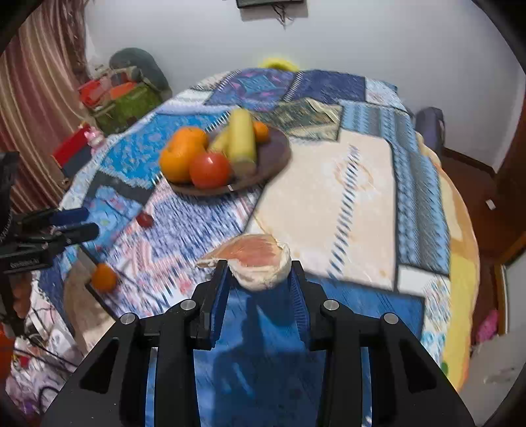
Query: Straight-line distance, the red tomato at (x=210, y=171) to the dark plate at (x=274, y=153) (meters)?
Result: About 0.103 meters.
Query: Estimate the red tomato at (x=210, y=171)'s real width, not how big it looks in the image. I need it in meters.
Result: I'd estimate 0.049 meters.
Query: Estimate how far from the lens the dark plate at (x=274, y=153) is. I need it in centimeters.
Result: Somewhere near 27.6 centimeters.
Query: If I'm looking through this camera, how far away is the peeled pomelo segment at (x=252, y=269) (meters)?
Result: That's 0.118 meters.
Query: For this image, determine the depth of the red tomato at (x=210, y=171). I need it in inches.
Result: Depth: 8.6 inches.
